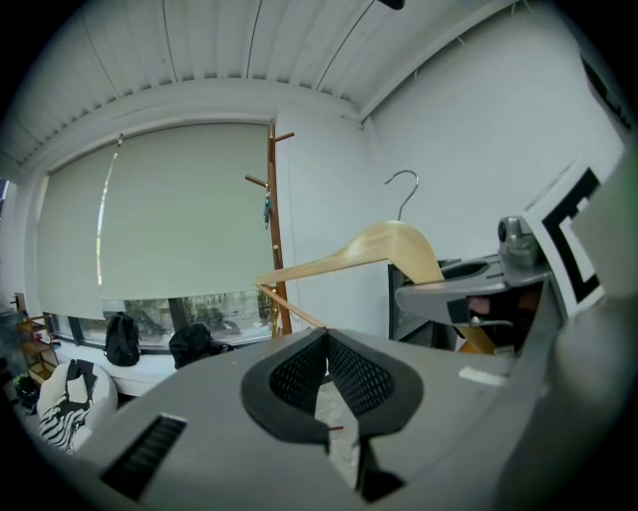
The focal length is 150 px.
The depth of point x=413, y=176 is 4 feet.
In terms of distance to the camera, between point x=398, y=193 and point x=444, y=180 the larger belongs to point x=398, y=193.
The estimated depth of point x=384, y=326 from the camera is 5 feet.
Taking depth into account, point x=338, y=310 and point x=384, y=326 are 2 feet apart.
